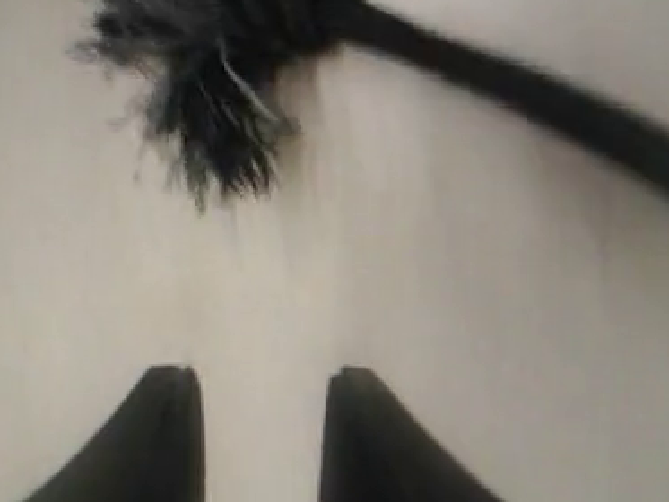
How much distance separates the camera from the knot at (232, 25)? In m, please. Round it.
0.20 m

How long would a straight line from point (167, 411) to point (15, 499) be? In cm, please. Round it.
17 cm

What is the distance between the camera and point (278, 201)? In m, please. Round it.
0.21 m

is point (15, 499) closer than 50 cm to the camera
yes

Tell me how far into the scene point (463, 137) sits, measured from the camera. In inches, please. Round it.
8 in

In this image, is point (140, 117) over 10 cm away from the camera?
yes

